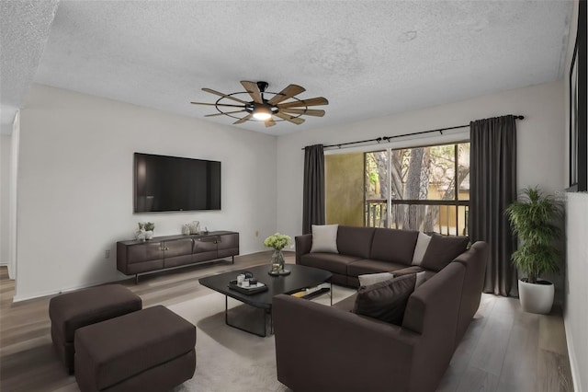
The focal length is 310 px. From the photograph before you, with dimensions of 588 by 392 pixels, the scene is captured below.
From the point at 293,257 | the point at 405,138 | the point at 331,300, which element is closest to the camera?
the point at 331,300

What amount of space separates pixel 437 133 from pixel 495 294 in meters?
2.33

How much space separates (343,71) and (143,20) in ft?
6.56

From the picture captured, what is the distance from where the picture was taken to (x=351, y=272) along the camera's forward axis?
396 centimetres

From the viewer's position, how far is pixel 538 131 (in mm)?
3789

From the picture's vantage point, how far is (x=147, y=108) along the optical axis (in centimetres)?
481

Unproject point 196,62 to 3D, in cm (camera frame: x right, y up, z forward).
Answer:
(-101, 138, 319)

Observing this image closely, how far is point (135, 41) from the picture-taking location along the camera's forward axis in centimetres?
277

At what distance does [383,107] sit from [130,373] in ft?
14.7

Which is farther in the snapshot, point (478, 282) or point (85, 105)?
point (85, 105)

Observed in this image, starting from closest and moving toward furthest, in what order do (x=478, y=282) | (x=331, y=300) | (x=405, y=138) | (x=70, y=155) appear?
(x=478, y=282) → (x=331, y=300) → (x=70, y=155) → (x=405, y=138)

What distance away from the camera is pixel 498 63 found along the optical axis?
3.21m

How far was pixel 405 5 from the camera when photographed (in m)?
2.23

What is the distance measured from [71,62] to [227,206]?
3.39 meters

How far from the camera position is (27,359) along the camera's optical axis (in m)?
2.36

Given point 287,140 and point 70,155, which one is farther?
point 287,140

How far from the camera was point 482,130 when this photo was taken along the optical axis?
162 inches

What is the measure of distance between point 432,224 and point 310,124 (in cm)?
282

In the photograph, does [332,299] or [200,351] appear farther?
[332,299]

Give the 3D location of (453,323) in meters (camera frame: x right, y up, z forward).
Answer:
(1.06, -0.84, 2.04)

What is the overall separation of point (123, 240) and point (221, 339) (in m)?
2.74

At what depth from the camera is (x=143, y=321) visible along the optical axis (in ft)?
6.78

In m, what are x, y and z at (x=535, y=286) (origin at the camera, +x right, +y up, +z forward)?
(2.55, -0.96, 3.25)
